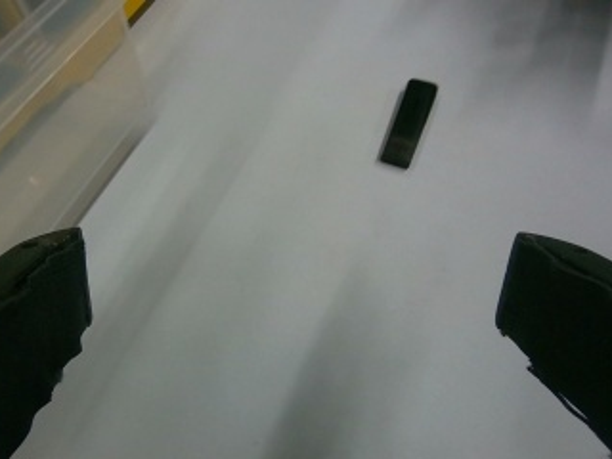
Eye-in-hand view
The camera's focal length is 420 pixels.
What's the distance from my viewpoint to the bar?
Approx. 0.232 m
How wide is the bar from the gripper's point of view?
Approx. 0.018 m
